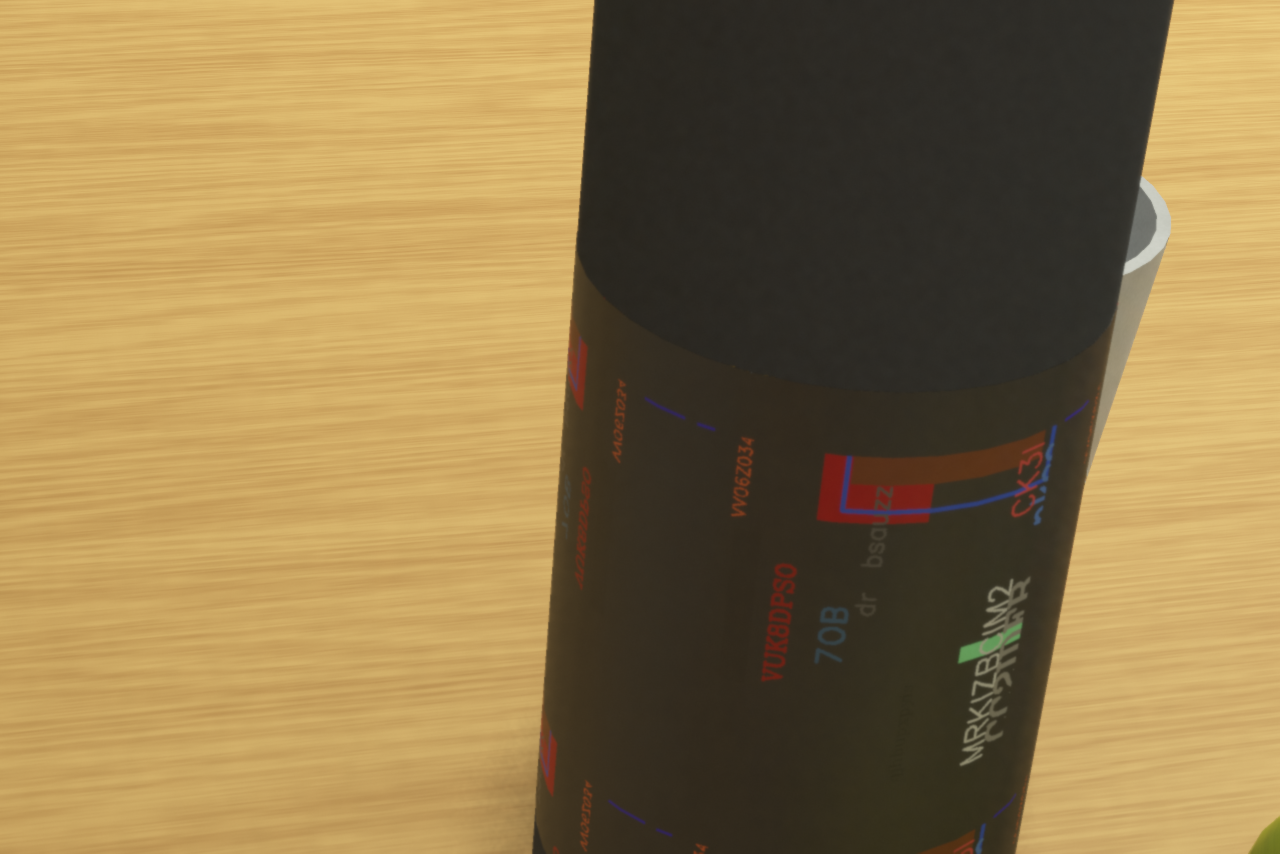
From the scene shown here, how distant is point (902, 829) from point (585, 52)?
504 millimetres

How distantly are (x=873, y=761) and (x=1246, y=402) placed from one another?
0.33m

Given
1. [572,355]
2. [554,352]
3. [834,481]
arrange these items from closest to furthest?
[834,481] → [572,355] → [554,352]

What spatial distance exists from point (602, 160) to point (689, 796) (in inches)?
4.22

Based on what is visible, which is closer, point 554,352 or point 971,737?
point 971,737

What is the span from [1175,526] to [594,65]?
305 mm

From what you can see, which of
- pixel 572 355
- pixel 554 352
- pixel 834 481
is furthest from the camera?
pixel 554 352

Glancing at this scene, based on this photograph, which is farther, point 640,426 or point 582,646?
point 582,646

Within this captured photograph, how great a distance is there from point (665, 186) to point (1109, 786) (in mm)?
233

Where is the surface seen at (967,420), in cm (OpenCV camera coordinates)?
(4.9, -0.1, 41.0)

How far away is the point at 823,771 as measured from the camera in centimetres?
43.9

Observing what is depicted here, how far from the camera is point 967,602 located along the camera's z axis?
16.90 inches

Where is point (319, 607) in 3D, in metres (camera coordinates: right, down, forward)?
(-0.073, 0.041, 0.617)

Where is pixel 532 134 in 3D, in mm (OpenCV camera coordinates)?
(-34, -91, 850)

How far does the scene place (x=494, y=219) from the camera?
2.611 ft

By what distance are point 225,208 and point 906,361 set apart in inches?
16.62

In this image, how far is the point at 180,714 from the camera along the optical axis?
0.58 metres

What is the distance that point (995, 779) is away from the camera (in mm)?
458

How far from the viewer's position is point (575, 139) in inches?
33.44

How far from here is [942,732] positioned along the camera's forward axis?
441 mm

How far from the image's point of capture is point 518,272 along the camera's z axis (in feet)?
2.52

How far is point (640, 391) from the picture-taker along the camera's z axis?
42.1cm
